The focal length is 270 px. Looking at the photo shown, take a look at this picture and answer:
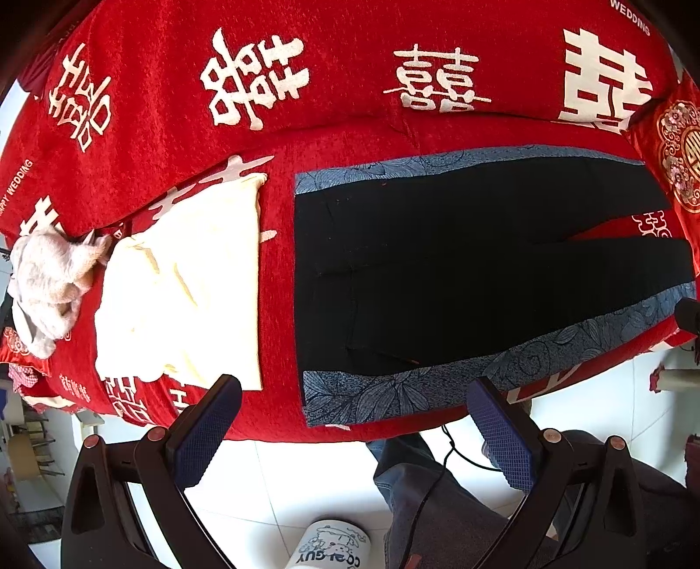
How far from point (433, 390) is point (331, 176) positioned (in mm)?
306

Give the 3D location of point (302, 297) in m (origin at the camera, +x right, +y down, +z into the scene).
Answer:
(-0.052, 0.000, 0.314)

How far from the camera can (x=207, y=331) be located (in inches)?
14.37

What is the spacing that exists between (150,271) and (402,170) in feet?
1.551

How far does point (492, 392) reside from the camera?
0.093m

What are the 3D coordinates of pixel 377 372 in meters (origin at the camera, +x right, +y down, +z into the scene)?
(0.033, 0.080, 0.285)

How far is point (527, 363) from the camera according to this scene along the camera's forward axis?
256mm

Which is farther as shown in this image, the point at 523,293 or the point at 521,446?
the point at 523,293

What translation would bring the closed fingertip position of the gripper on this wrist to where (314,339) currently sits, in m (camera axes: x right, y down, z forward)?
(-0.035, 0.010, 0.164)

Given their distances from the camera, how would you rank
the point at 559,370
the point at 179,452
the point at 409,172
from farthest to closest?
the point at 409,172, the point at 559,370, the point at 179,452

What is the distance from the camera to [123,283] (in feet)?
1.439

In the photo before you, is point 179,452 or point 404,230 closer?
point 179,452

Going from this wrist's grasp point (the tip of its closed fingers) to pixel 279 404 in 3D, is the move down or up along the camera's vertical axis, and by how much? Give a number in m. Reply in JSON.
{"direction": "down", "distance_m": 0.106}

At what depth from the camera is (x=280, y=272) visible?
1.158 ft

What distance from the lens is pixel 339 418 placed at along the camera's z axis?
0.263 meters

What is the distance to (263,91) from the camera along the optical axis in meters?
0.296

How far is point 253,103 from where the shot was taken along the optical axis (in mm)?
311

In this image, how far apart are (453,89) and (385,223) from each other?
26.4 cm

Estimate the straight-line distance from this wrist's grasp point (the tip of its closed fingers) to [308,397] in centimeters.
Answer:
16.4

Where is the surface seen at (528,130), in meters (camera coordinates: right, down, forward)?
(0.324, -0.298, 0.335)

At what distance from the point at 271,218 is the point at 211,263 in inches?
4.59

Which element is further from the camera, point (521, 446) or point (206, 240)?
point (206, 240)

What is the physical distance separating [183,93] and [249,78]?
0.106 m

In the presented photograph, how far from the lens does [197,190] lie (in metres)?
0.440

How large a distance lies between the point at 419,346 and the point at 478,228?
6.48 inches

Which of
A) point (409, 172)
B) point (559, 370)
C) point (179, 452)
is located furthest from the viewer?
point (409, 172)

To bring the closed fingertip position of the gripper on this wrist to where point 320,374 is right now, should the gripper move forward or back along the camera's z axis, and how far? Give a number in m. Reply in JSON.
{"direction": "forward", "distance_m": 0.150}
